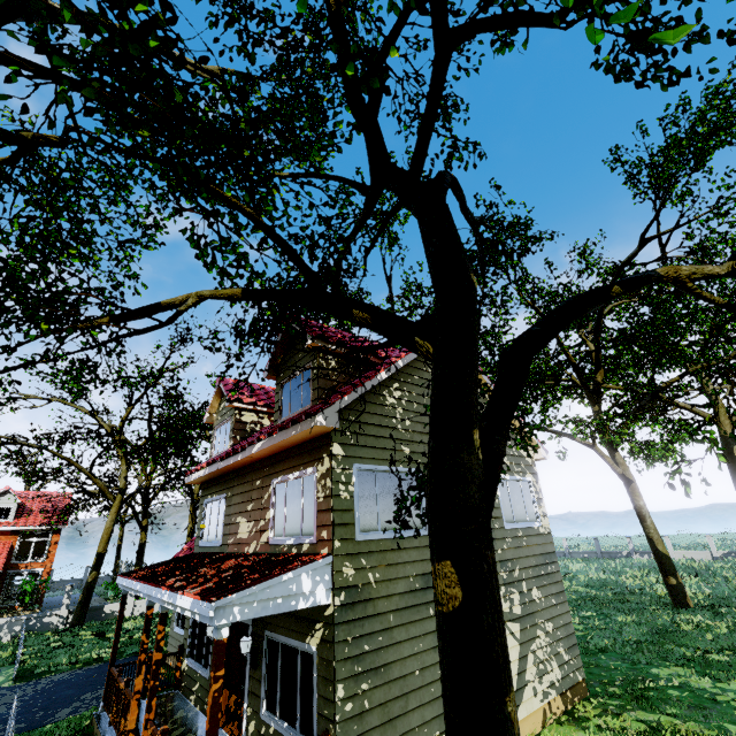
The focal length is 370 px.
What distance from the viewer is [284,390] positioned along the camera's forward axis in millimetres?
9477

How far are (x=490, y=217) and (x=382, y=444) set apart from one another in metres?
6.58

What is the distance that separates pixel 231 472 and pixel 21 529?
3342 centimetres

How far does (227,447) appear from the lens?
11.8 metres

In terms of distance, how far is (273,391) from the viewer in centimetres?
1362

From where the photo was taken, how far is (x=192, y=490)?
76.9 feet

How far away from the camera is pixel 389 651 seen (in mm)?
6488

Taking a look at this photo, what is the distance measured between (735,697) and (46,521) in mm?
43378

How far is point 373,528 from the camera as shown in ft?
23.7

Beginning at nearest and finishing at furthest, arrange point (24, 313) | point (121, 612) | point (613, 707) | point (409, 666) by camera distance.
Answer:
point (24, 313) < point (409, 666) < point (613, 707) < point (121, 612)

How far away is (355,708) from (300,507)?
332cm

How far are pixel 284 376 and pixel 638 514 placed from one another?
20981 millimetres

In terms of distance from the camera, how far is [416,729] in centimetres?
632

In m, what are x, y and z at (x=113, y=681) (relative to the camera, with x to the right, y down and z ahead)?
(-6.44, 7.92, 9.30)

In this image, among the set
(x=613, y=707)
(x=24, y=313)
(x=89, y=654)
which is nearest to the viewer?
(x=24, y=313)

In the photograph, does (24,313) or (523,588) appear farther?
(523,588)

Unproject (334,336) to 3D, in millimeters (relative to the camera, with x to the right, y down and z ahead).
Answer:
(-814, -759, 8828)

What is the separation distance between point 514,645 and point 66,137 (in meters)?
16.2

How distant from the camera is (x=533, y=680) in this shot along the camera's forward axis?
8492 millimetres

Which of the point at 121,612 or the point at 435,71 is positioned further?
the point at 121,612

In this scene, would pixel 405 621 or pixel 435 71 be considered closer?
pixel 435 71

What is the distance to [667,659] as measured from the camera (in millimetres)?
11688

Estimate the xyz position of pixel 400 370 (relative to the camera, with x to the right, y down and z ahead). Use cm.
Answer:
(83, 7, 932)
